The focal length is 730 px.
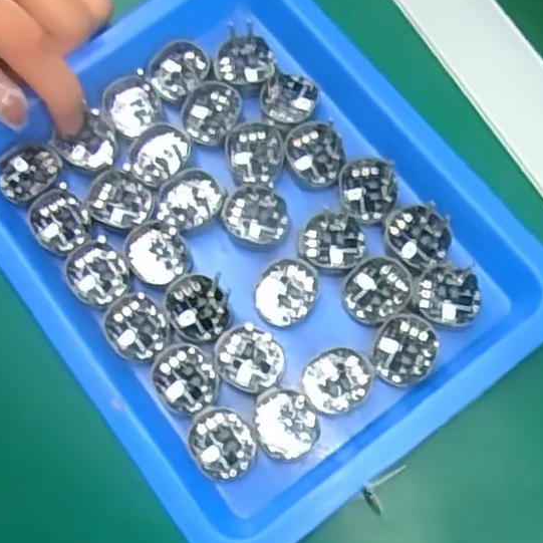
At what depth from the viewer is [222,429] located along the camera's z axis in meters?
0.29

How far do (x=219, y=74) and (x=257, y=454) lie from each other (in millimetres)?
169

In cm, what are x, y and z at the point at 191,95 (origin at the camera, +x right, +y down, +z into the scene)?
(-3.6, -7.9, 33.0)

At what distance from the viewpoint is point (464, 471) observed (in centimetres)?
31.2

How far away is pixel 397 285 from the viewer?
0.992 ft

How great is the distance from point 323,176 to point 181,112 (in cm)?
7.1

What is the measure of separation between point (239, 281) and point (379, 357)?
0.07m

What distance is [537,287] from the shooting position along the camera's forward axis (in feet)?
0.96

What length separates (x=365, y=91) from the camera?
31.3 cm

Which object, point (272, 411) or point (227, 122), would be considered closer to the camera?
point (272, 411)

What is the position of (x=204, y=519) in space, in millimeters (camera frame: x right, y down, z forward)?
(-25, 91, 269)

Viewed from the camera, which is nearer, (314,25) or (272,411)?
(272,411)

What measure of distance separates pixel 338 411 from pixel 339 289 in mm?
49

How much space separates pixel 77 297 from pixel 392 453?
14.2cm

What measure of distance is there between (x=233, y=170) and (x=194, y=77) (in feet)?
0.15

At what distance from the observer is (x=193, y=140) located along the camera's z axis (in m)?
0.33

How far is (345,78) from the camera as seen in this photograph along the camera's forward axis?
319 millimetres

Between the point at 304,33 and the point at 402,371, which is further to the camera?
the point at 304,33

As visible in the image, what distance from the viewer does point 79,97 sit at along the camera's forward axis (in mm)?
313

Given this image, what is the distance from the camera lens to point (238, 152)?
321mm

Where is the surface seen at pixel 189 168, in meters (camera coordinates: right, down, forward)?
(-0.036, -0.045, 0.319)
